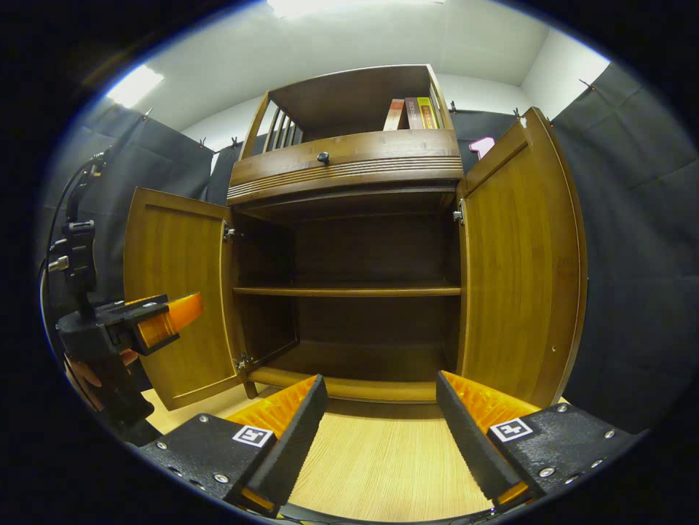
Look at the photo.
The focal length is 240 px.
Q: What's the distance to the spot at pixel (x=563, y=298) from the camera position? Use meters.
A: 0.119 meters
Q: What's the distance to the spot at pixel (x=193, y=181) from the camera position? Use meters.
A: 1.068 meters
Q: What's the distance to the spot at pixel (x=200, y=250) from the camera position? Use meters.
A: 0.476 meters
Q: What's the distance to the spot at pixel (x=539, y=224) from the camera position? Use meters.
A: 0.155 meters
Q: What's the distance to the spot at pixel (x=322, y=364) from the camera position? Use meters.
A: 0.698 meters
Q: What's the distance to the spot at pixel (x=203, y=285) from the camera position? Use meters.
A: 0.482 meters
